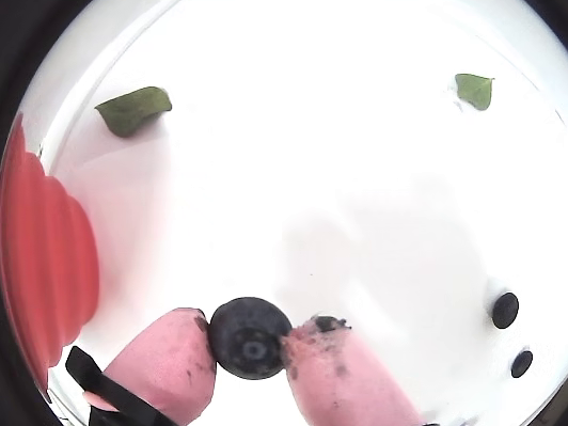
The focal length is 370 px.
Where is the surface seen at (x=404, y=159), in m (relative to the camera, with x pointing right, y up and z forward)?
(0.045, 0.020, 0.147)

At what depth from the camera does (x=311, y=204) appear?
0.139 m

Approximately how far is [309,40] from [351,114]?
30 millimetres

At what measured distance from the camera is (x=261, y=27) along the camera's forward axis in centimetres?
13.5

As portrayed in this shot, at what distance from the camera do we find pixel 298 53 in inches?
5.49

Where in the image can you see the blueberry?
(248, 336)

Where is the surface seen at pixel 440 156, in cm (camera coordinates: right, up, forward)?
(5.9, 2.1, 15.0)

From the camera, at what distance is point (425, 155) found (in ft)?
0.489

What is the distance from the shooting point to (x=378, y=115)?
145 millimetres

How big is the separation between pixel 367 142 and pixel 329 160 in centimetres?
1.6

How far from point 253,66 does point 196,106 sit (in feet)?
0.081

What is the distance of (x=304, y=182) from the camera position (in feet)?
0.457

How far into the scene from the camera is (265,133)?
13.7 cm

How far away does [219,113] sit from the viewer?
0.437 ft

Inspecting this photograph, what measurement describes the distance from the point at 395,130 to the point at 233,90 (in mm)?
62
